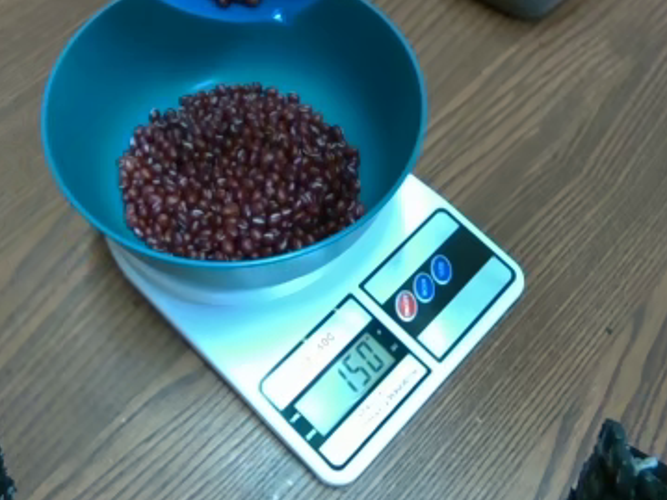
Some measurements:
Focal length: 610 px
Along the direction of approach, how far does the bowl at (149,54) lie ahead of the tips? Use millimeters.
257 mm.
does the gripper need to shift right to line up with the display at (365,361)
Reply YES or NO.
YES.
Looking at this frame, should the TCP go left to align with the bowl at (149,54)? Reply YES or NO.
YES.
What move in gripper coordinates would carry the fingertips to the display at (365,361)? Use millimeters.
Right: 30 mm, down: 106 mm, forward: 174 mm.
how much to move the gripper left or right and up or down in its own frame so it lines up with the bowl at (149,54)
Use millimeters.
Left: 80 mm, up: 27 mm.
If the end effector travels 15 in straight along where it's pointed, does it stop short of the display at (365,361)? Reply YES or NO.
NO.
